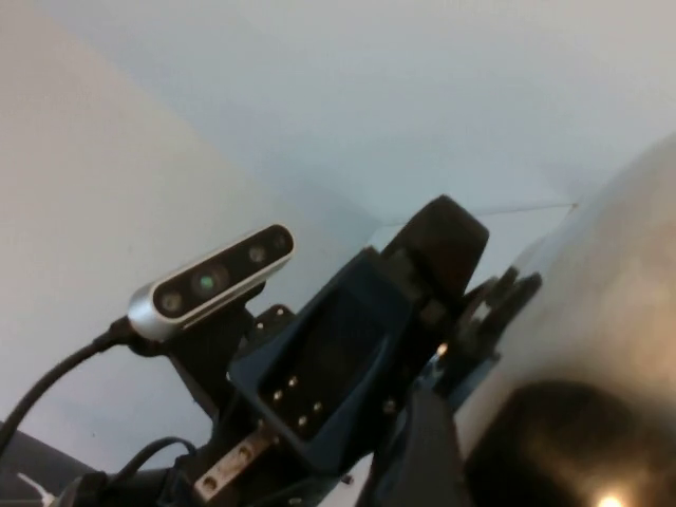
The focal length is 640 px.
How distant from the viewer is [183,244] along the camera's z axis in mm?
1104

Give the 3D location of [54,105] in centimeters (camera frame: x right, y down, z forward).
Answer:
(-43.7, -25.2, 100.4)

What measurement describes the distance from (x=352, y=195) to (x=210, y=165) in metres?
0.264

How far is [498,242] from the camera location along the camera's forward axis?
2.984ft

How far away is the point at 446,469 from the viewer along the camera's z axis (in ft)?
0.288

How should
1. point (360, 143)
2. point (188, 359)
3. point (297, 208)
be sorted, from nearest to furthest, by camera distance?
point (188, 359) → point (360, 143) → point (297, 208)

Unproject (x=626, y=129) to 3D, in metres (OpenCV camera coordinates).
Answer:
(0.289, -0.137, 0.642)

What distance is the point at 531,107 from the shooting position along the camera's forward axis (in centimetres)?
69.1

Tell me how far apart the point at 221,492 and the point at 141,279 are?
2.939 ft

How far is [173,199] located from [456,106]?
0.542 metres

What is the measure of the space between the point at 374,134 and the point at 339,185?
25.5 centimetres

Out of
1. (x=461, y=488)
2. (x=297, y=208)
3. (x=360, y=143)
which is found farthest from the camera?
(x=297, y=208)

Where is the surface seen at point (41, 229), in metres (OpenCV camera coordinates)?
(-0.451, -0.058, 0.992)

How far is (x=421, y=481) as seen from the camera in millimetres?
84

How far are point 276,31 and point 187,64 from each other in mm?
270

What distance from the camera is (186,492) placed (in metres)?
0.216

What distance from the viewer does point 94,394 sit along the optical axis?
1.025 meters

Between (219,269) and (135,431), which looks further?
(135,431)

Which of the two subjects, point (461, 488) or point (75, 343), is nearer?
point (461, 488)

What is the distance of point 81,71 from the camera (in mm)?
1027

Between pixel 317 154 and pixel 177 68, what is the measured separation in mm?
267

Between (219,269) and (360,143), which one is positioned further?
(360,143)

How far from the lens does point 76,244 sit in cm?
101.6
